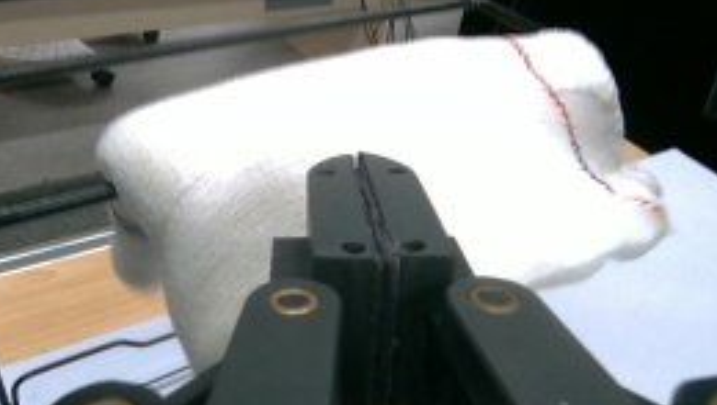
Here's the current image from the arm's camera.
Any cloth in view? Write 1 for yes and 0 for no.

1

